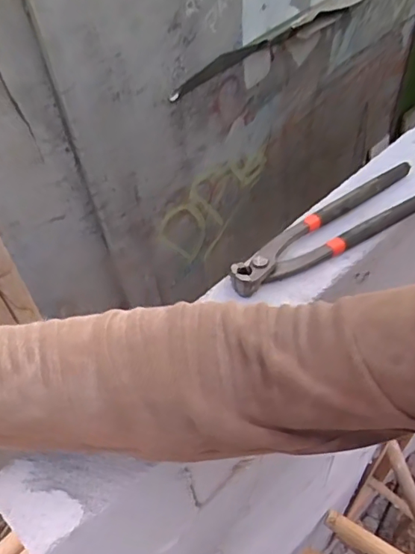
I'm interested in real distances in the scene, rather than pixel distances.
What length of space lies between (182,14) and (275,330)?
2.43 metres

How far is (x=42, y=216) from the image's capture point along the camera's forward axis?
2.38m

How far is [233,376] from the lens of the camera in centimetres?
31.4

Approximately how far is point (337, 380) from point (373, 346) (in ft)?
0.09

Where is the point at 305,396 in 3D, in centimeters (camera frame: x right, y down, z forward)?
(5.7, 6.9, 29.9)

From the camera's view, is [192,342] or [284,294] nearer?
[192,342]

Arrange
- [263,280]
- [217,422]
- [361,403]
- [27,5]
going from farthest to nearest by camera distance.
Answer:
[27,5] > [263,280] > [217,422] > [361,403]

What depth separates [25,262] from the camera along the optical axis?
2456 mm

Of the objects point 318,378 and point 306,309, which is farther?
point 306,309

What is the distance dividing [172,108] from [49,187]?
2.297 feet

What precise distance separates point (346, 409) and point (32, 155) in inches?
83.59

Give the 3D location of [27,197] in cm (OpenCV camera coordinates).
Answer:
(-74.1, -32.4, 227.2)

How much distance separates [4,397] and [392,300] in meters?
0.23

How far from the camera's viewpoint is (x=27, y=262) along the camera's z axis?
2.47 meters

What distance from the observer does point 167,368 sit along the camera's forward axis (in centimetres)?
30.9

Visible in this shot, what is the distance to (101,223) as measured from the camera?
8.647ft

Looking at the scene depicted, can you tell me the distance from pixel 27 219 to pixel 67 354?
2157 mm

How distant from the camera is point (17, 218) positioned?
2.31 m

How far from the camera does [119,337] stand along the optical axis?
12.40 inches

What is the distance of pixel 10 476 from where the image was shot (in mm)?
370

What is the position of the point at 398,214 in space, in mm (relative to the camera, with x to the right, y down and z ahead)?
(170, -55, 469)

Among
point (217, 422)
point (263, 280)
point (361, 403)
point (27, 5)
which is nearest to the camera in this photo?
point (361, 403)

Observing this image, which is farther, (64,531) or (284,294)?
(284,294)
